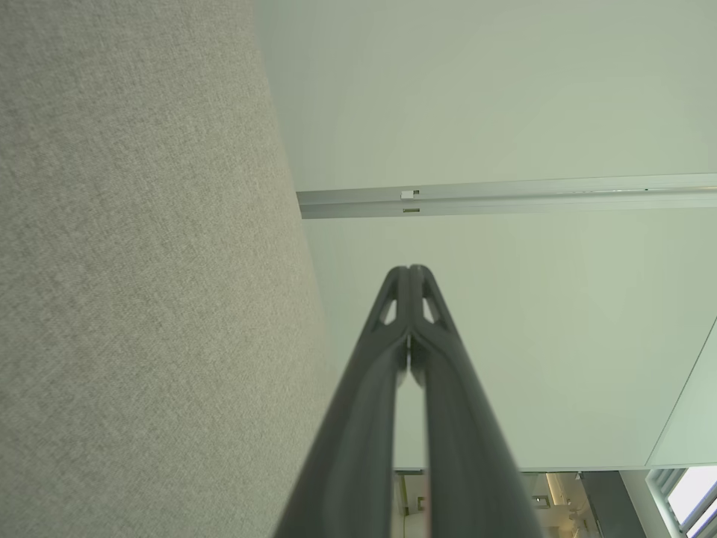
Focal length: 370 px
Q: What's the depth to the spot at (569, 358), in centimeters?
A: 83.2 centimeters
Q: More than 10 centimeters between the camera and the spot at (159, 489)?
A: yes
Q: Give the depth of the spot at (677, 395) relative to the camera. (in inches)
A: 33.3 inches
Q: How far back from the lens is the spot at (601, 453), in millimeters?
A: 999 millimeters
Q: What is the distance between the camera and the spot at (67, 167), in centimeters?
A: 15.7 centimeters
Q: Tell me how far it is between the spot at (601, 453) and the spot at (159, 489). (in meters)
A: 1.225 meters
